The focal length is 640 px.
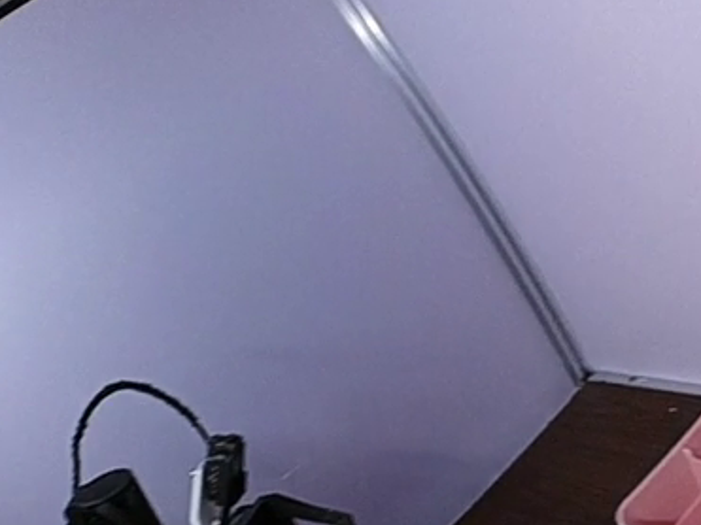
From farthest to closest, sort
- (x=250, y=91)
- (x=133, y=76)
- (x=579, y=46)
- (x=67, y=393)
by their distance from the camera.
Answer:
1. (x=250, y=91)
2. (x=133, y=76)
3. (x=67, y=393)
4. (x=579, y=46)

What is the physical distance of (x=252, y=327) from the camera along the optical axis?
0.83 metres

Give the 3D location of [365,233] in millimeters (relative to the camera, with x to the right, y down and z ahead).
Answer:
(21, -41, 907)

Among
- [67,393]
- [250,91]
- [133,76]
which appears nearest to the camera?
[67,393]

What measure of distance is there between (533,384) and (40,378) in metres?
0.74

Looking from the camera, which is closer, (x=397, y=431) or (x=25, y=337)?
(x=25, y=337)

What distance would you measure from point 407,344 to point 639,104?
18.23 inches

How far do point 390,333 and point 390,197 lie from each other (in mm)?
196

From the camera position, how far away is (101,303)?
0.75 metres

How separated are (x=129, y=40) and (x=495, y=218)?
59.7 cm

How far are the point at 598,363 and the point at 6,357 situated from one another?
89.0 centimetres

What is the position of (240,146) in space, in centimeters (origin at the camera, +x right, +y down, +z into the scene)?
(-14.5, -15.6, 84.3)

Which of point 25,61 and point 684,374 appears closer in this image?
point 25,61

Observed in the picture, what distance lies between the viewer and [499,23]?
757 mm

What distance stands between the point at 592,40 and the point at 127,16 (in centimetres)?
58.8

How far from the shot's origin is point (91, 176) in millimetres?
761

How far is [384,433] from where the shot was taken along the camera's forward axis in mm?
888

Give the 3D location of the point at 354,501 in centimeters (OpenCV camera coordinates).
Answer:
(0.5, 33.5, 86.0)

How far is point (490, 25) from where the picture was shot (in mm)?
771

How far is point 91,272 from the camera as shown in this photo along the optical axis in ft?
2.47

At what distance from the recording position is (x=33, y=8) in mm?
743

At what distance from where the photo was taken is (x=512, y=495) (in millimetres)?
849
